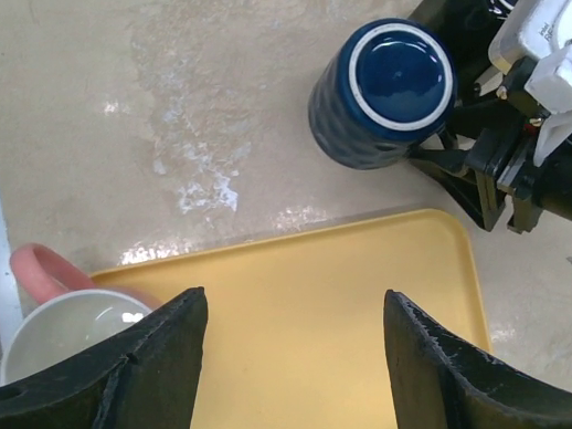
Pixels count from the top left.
How broad is the dark blue mug? A rough figure will do.

8 cm.

If you measured the dark blue mug with a tape, what would you get along its longest side? A rough figure will do.

11 cm.

Could you work out the distance between the yellow tray at x=294, y=424 and the dark blue mug at x=382, y=100? A rough figure will do.

24 cm.

